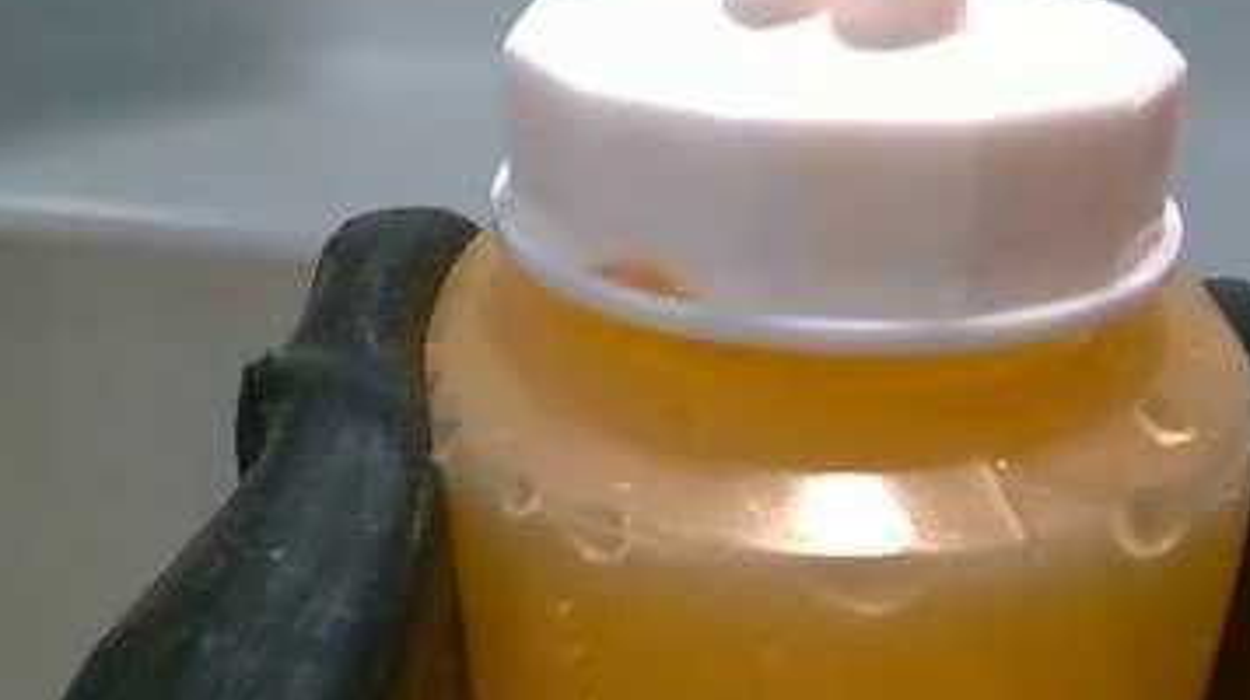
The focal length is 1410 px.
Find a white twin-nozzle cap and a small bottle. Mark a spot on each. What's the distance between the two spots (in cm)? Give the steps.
White twin-nozzle cap: at (828, 138), depth ≈ 5.8 cm
Small bottle: at (849, 425), depth ≈ 6.2 cm
Offset in the image plane ≈ 1.2 cm
Depth offset = 6.2 − 5.8 = 0.4 cm
Distance = √(offset in the image plane² + depth offset²) = √(1.2² + 0.4²) = 1.3 cm
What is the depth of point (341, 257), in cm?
8.4
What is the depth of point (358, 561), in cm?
6.0
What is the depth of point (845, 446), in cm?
6.2
